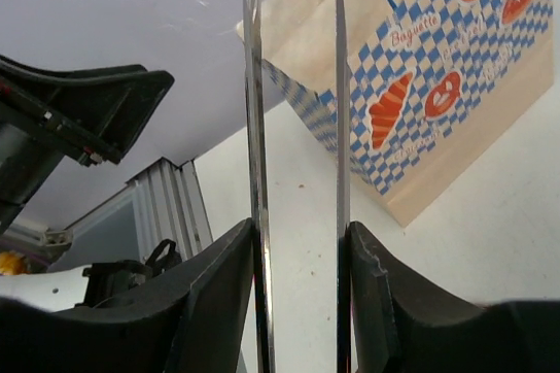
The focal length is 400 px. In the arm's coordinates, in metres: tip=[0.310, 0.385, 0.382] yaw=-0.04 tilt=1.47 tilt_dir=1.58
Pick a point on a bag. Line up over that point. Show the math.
Bag: pixel (449, 12)
Where the gripper would land: (445, 371)
Offset right in the image: about 0.078 m
Offset up in the image: about 0.247 m
Image right, in the arm's axes = (cos(yaw), sin(yaw)) = (cos(-0.04), sin(-0.04)) = (0.999, -0.040)
Image up, in the arm's axes = (-sin(yaw), cos(yaw)) = (0.040, 0.999)
Move = offset right * image right + offset up * image up = 0.078 * (0.999, -0.040) + 0.247 * (0.040, 0.999) = (0.088, 0.244) m
Target = tip + move = (0.310, 0.385) + (0.088, 0.244) = (0.398, 0.629) m
Length of the move = sqrt(0.088^2 + 0.244^2) = 0.259 m
Lined up already (within 0.02 m)? 0.259 >= 0.02, so no
